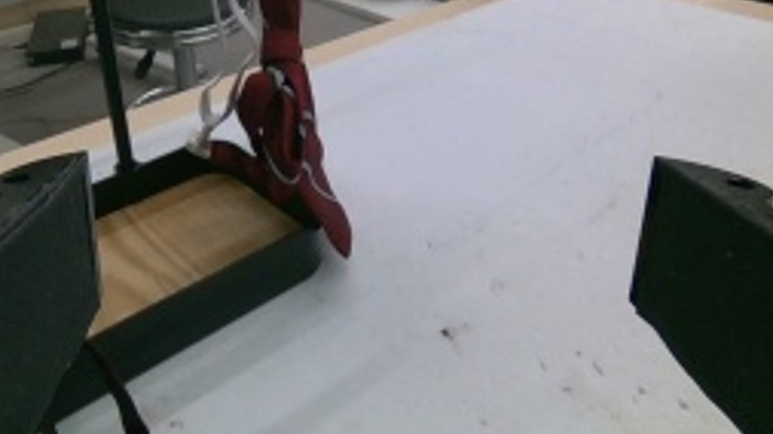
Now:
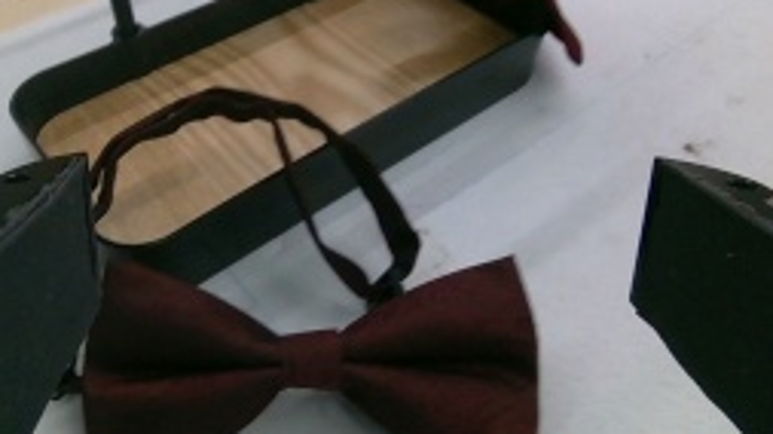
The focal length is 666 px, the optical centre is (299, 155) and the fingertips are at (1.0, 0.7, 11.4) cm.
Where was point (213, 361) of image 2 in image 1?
out of view
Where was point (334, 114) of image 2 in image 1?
[118, 310]
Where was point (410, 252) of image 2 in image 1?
out of view
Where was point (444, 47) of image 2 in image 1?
[238, 242]
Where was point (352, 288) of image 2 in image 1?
out of view
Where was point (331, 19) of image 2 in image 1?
[146, 220]
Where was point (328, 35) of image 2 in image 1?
[139, 235]
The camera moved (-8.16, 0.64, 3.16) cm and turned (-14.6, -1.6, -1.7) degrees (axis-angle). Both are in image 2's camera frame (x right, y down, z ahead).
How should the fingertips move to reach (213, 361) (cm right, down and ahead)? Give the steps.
In image 1: out of view, so can't triangulate
Depth by eye ~ 17.2 cm
Right of the camera = (x - centre x) * depth / focal length = (213 - 299) * 17.2 / 666 = -2.2 cm
Down from the camera = (y - centre y) * depth / focal length = (361 - 155) * 17.2 / 666 = 5.3 cm
Offset = (right, down, depth) - fingertips = (-2.2, 5.3, 17.2) - (1.0, 0.7, 11.4) = (-3.2, 4.6, 5.8) cm
Between the fingers? no
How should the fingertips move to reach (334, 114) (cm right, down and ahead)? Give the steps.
In image 1: (118, 310)
Lens distortion: small
Corrected for the turn = (118, 310) rotated by (14.6, 1.6, 1.7) degrees = (140, 132)
Parallax in x = 140 - 334 = -194 px
Pixels from centre = 140 - 299 = -159 px
Depth = (focal length * move right - pixels from centre * move ahead) / parallax = (666 * (-8.16) - (-159) * 3.16) / (-194) = (-5434.56 - (-502.44)) / (-194) = -4932.12 / (-194) = 25.4 cm
Right of the camera = (x - centre x) * depth / focal length = (334 - 299) * 25.4 / 666 = 1.3 cm
Down from the camera = (y - centre y) * depth / focal length = (114 - 155) * 25.4 / 666 = -1.6 cm
Offset = (right, down, depth) - fingertips = (1.3, -1.6, 25.4) - (1.0, 0.7, 11.4) = (0.3, -2.3, 14.0) cm
Between the fingers? no
